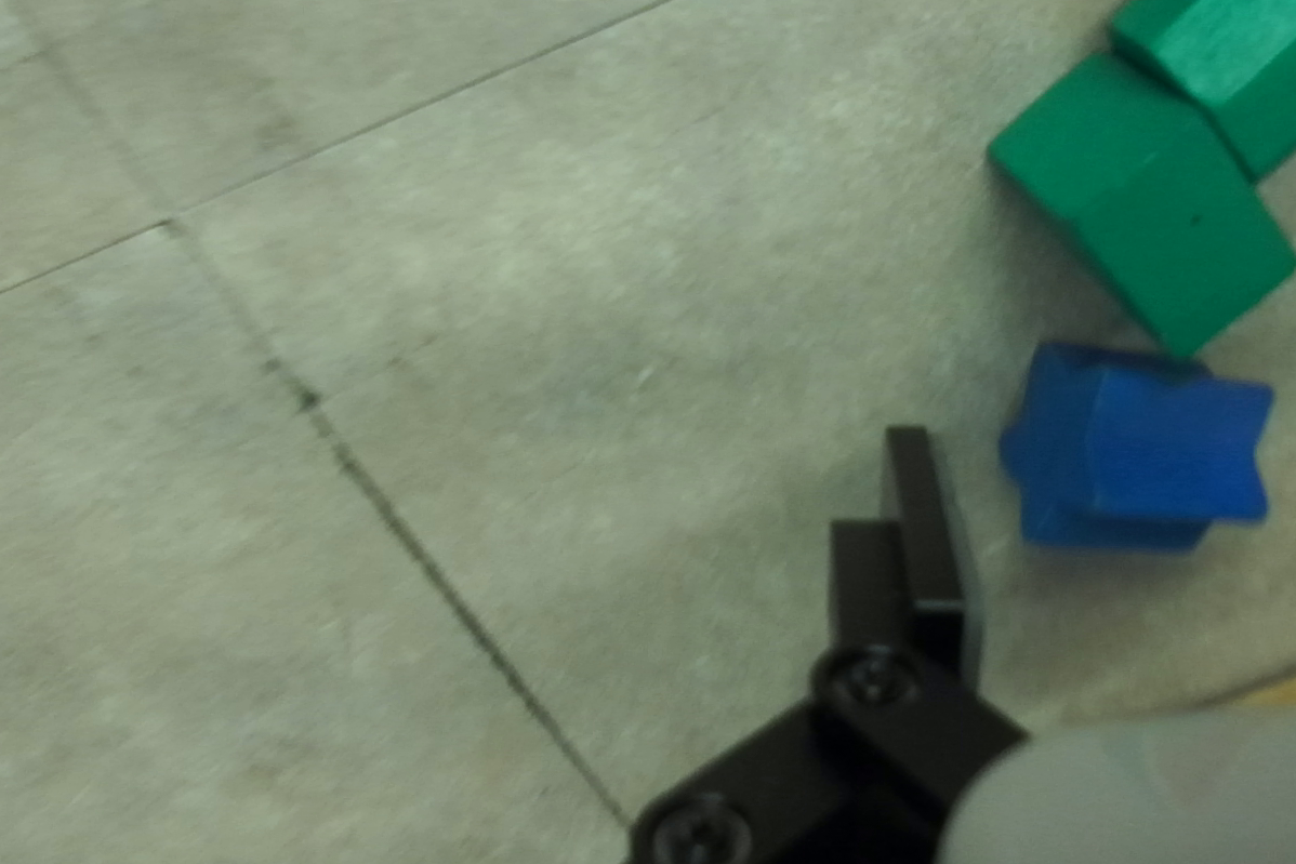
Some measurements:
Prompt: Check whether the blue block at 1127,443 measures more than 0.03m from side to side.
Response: Yep.

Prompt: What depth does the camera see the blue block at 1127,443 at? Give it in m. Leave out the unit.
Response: 0.223

